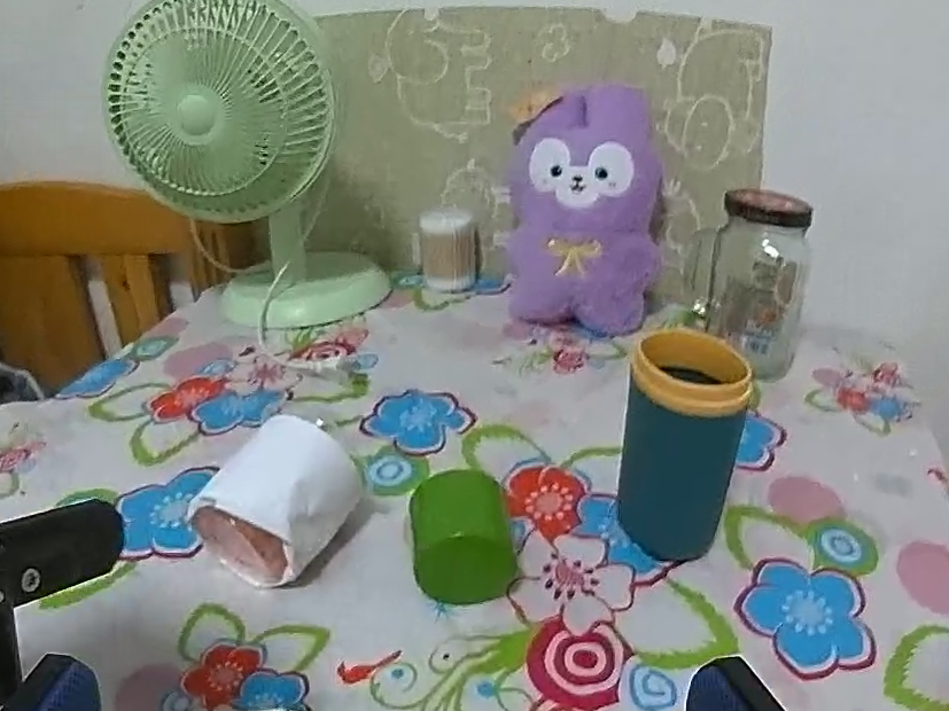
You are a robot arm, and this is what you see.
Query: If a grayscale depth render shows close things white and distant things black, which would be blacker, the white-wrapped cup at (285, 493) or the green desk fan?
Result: The green desk fan.
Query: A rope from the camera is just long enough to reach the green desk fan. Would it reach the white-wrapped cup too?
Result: Yes.
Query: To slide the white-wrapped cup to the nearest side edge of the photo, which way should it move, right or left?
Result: Left.
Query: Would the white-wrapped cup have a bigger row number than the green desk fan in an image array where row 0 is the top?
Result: Yes.
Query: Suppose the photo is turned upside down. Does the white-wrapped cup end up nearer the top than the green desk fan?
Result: Yes.
